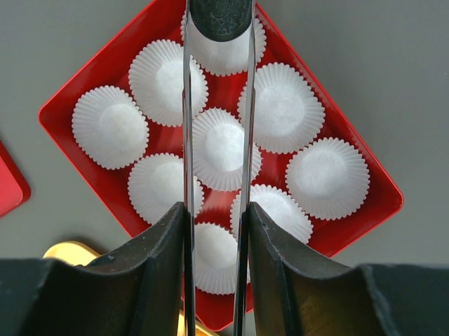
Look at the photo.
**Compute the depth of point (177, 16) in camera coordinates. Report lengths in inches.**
9.7 in, roughly.

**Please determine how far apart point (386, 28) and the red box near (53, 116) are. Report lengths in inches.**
Roughly 12.2 in in a straight line.

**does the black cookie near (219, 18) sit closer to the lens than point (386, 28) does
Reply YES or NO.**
YES

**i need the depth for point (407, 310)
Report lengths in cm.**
That's 3.1 cm.

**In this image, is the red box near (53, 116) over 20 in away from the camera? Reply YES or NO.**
NO

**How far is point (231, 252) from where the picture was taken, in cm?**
Estimated at 25.5 cm.

